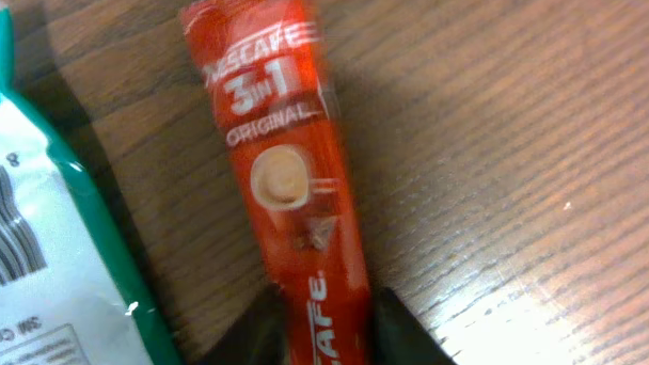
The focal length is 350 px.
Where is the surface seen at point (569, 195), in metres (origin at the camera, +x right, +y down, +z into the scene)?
(0.066, 0.004, 0.091)

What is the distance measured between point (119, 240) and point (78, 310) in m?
0.019

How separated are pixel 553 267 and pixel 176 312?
0.348 feet

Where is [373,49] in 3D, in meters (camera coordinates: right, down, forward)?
(0.013, -0.035, 0.092)

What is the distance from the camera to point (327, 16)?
92mm

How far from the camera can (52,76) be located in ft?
0.321

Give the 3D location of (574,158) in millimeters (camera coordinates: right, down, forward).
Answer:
(67, -6, 90)

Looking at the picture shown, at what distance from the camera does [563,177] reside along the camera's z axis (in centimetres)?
9.1

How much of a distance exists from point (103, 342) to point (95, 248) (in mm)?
25

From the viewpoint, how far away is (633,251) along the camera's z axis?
0.298ft

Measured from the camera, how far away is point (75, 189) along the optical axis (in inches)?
3.49

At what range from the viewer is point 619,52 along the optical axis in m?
0.088

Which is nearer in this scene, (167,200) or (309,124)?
(309,124)

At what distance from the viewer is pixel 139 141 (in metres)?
0.097

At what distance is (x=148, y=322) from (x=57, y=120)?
6.2cm

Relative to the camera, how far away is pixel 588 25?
0.289ft

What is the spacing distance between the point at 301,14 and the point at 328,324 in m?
0.071

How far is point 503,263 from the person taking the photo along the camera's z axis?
9.3 cm

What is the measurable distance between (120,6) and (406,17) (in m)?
0.078
